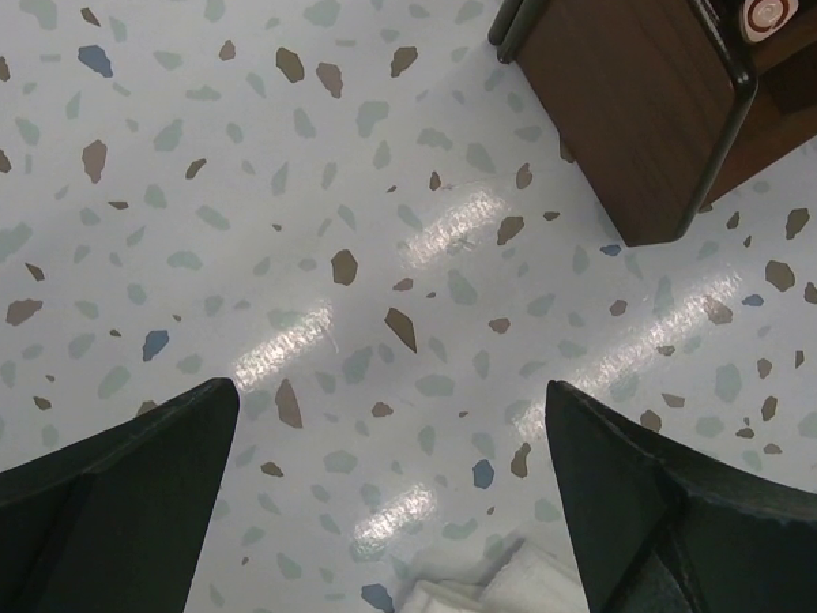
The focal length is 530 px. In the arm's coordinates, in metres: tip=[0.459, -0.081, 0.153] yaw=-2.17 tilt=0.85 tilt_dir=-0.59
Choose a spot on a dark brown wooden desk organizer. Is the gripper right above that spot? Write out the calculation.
Dark brown wooden desk organizer: pixel (669, 111)
Spot straight below the gripper: (403, 349)
Error right in the picture: about 0.098 m
Error up in the picture: about 0.095 m
Picture right, in the arm's axes = (cos(yaw), sin(yaw)) = (cos(-2.17), sin(-2.17)) = (-0.564, -0.826)
Picture up, in the arm's axes = (-sin(yaw), cos(yaw)) = (0.826, -0.564)
Move = error right * picture right + error up * picture up = 0.098 * (-0.564, -0.826) + 0.095 * (0.826, -0.564) = (0.023, -0.135) m
New position = tip + move = (0.459, -0.081) + (0.023, -0.135) = (0.482, -0.216) m
Length of the move = sqrt(0.023^2 + (-0.135)^2) = 0.137 m
Lined up (within 0.02 m)? 0.137 >= 0.02, so no
